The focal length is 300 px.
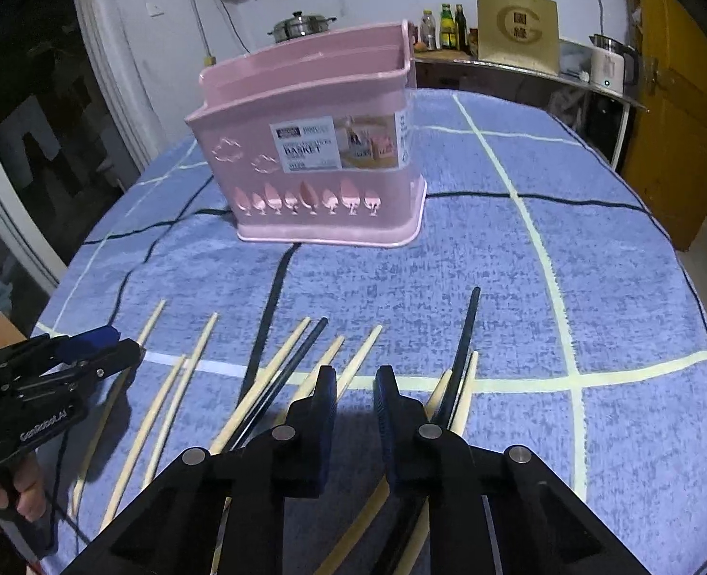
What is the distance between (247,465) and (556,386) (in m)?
0.135

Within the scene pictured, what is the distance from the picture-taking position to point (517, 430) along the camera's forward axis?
10.4cm

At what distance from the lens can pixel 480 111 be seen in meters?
0.349

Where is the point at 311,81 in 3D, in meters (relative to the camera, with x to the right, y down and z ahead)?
(-0.027, -0.134, 0.156)

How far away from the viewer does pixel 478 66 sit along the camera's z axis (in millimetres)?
726

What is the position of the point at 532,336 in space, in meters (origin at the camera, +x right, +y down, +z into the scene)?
(0.093, 0.024, 0.131)

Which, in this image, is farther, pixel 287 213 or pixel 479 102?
pixel 479 102

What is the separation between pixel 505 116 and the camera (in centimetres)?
33.4

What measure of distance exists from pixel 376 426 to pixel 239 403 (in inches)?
2.81

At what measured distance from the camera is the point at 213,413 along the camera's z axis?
133 mm

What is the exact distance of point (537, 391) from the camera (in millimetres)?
113

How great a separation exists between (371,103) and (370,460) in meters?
0.164

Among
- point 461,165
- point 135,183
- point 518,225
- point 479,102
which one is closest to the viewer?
point 518,225

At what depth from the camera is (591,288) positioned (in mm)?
139

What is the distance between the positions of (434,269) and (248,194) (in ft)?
0.448

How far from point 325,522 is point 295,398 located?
0.061 metres

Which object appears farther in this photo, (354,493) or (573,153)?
(573,153)

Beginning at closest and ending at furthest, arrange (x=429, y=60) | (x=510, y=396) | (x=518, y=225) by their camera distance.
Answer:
(x=510, y=396) → (x=518, y=225) → (x=429, y=60)

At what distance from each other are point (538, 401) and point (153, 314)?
0.255 m

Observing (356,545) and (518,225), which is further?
(518,225)

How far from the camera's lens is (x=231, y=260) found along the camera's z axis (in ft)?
0.677

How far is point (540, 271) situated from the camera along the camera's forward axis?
155mm

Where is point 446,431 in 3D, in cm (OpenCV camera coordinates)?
(2.6, 4.0, 7.3)
